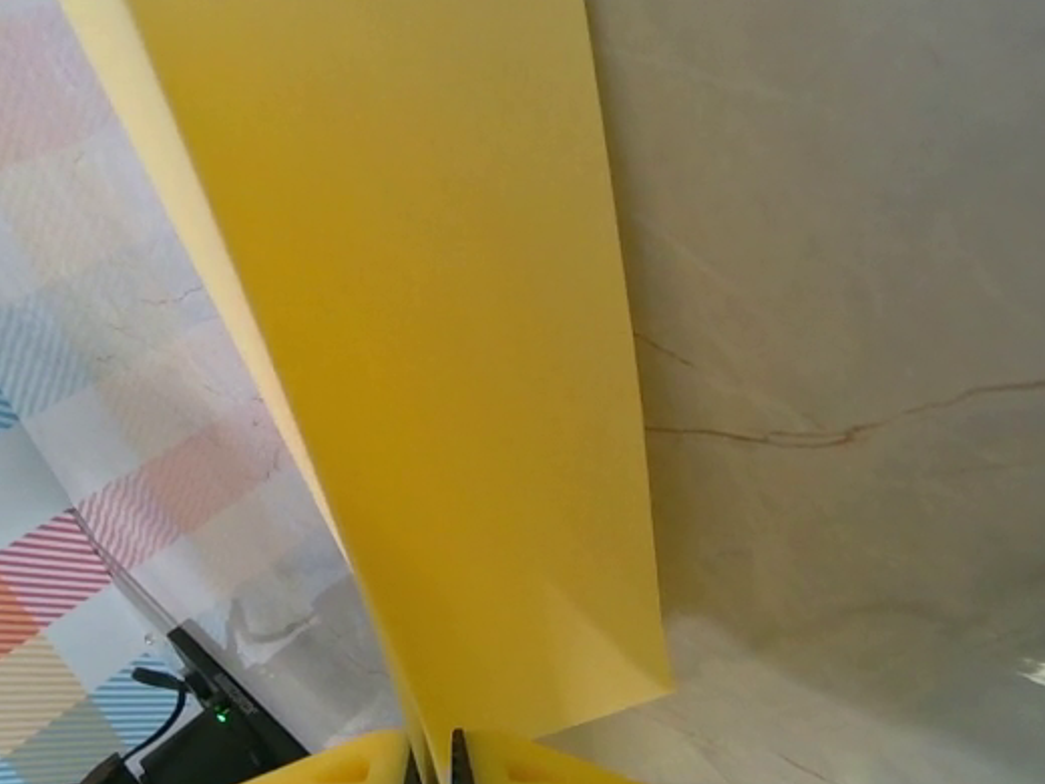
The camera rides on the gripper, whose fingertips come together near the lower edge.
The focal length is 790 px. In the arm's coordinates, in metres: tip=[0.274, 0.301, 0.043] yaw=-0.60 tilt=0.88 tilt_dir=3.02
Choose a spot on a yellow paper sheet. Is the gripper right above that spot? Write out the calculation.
Yellow paper sheet: at (386, 145)
Where the gripper would land: (527, 684)
Offset right in the image ≈ -0.023 m
Offset up in the image ≈ 0.060 m
Image right, in the arm's axes = (cos(yaw), sin(yaw)) = (cos(-0.60), sin(-0.60)) = (0.825, -0.565)
Image up, in the arm's axes = (-sin(yaw), cos(yaw)) = (0.565, 0.825)
Move = offset right × image right + offset up × image up = -0.023 × (0.825, -0.565) + 0.060 × (0.565, 0.825) = (0.015, 0.062) m
New position = tip + move = (0.274, 0.301) + (0.015, 0.062) = (0.289, 0.363) m
Length of the move = √(0.015² + 0.062²) = 0.064 m
Lined up (within 0.02 m)? 0.064 ≥ 0.02, so no
